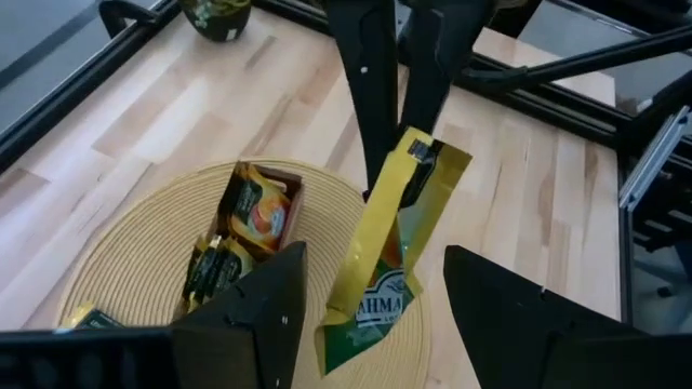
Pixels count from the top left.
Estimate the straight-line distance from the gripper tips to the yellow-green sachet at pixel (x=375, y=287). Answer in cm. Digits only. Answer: 1
